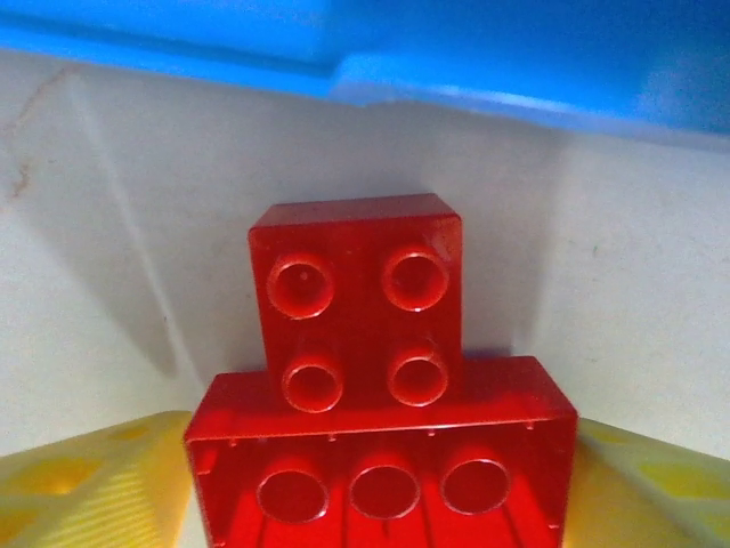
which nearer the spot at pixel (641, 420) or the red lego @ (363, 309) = the red lego @ (363, 309)
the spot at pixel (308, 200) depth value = 8.2 cm
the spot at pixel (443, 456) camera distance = 7.3 cm
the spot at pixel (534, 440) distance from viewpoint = 7.3 cm
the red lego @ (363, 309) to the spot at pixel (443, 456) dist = 2.8 cm
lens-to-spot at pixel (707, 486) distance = 6.5 cm
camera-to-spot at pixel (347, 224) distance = 6.5 cm
